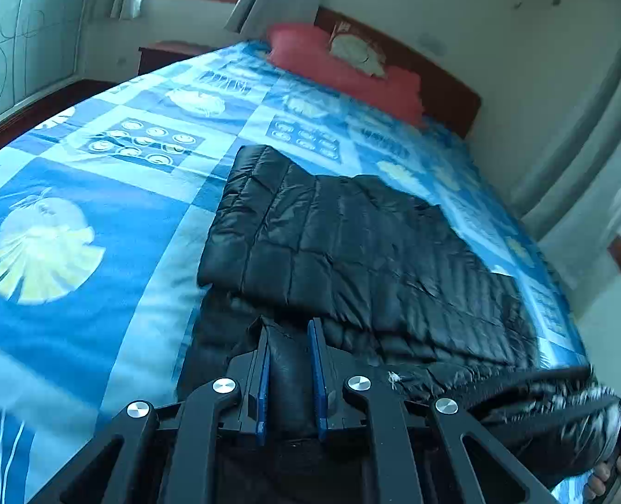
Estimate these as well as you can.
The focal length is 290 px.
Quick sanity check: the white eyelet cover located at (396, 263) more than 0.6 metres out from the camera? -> not in this picture
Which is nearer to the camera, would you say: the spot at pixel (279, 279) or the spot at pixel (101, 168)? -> the spot at pixel (279, 279)
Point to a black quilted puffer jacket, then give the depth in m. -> (358, 246), 0.289 metres
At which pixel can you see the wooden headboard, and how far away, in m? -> (441, 85), 1.391 metres
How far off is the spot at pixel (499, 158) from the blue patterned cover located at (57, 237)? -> 1.698 metres
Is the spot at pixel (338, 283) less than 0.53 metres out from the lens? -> yes
